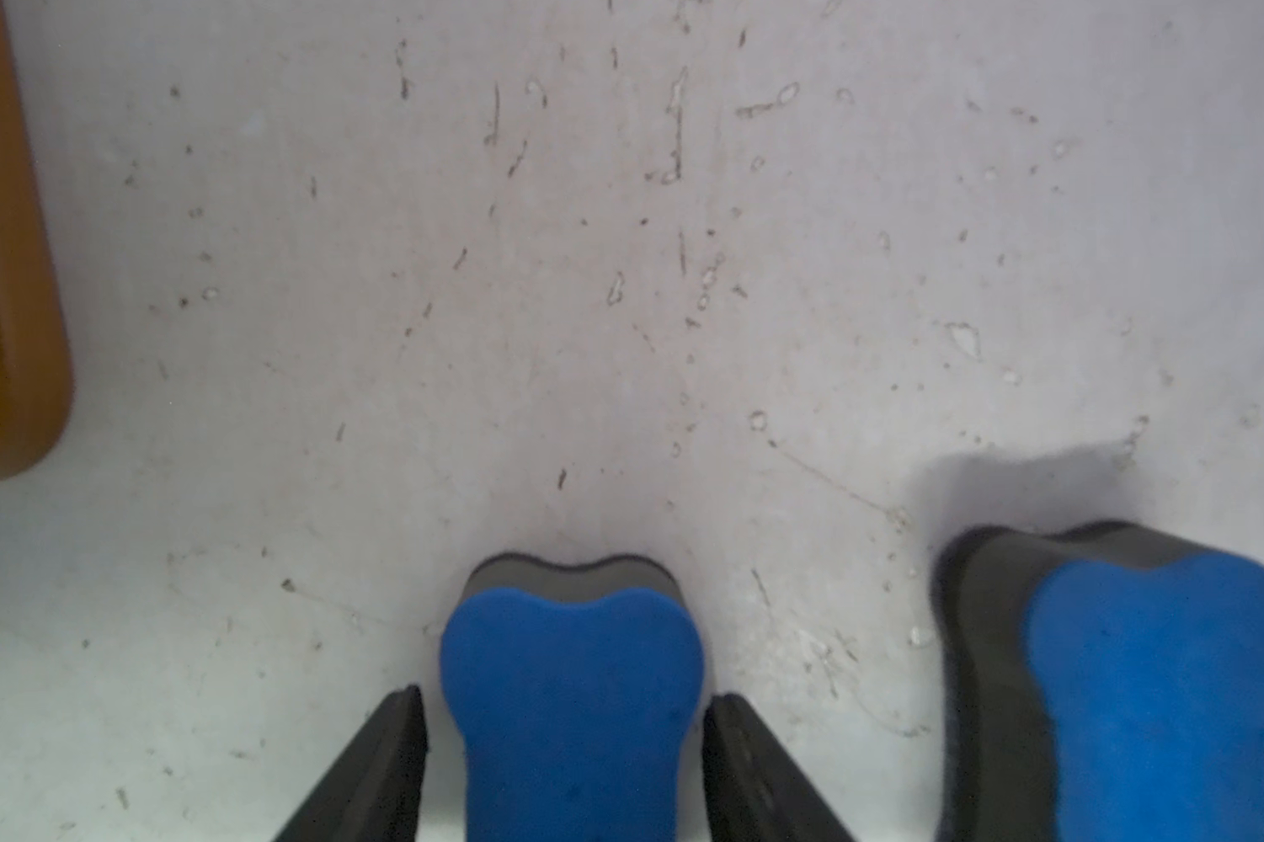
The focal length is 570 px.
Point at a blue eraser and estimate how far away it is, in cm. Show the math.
Pixel: (569, 737)
Edges: (466, 751), (680, 751)
Size in pixels = 680 - 466 = 214 px
True size ≈ 3.0 cm
Depth = focal length · true size / size in pixels = 570 · 3.0 / 214 = 8.0 cm
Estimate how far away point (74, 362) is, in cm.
9.8
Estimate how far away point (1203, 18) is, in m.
0.091
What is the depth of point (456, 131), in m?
0.094
